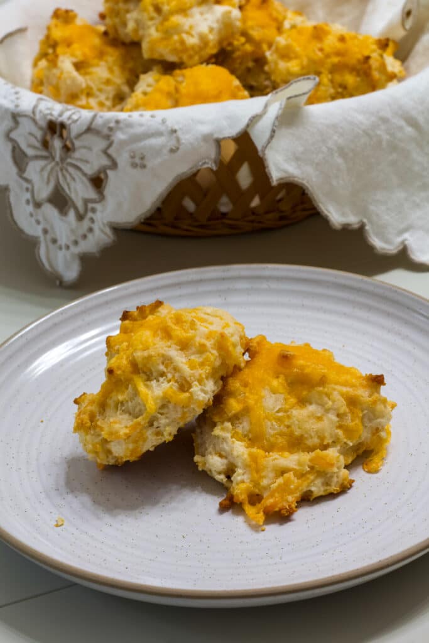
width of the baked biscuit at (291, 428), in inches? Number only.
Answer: 2.9
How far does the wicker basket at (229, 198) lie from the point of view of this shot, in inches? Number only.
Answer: 24.6
